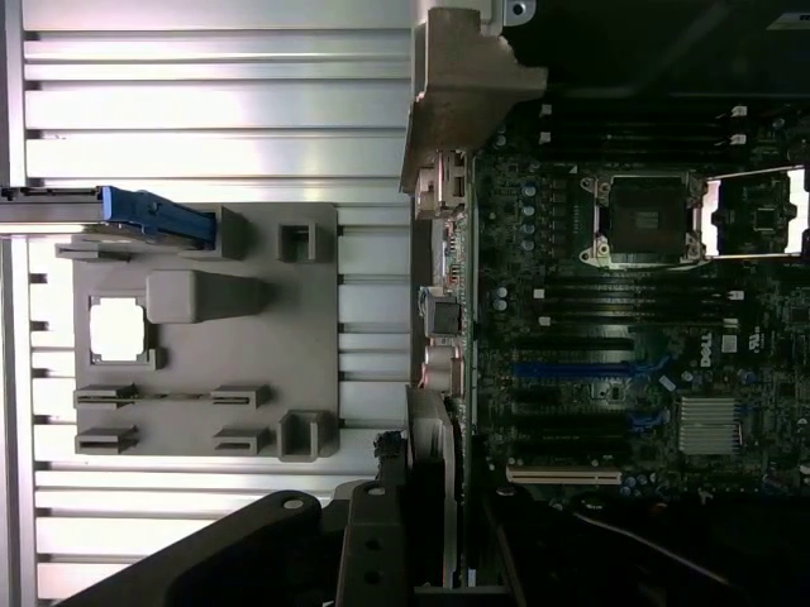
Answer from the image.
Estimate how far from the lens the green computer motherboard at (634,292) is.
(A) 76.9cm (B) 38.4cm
B

